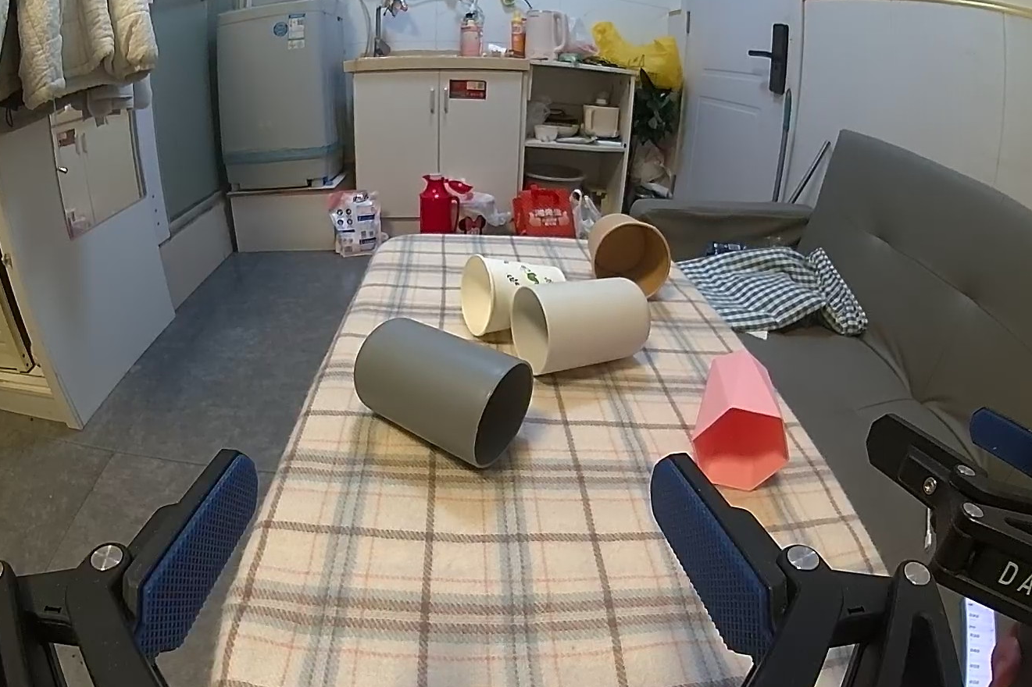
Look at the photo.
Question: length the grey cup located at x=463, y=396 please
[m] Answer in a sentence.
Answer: Along its longest axis, the grey cup located at x=463, y=396 measures 0.118 m.

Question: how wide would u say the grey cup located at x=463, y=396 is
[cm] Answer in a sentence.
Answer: From the image, the width of the grey cup located at x=463, y=396 is estimated at 6.6 cm.

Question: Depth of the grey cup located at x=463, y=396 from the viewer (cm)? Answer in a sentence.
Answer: The grey cup located at x=463, y=396 appears at a camera distance of 27.0 cm.

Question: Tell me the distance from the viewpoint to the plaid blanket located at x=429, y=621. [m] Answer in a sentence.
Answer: From the lens, the plaid blanket located at x=429, y=621 is about 0.200 m away.

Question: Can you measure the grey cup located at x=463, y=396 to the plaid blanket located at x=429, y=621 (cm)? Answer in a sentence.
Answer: The distance separating the grey cup located at x=463, y=396 and the plaid blanket located at x=429, y=621 is roughly 12.6 cm.

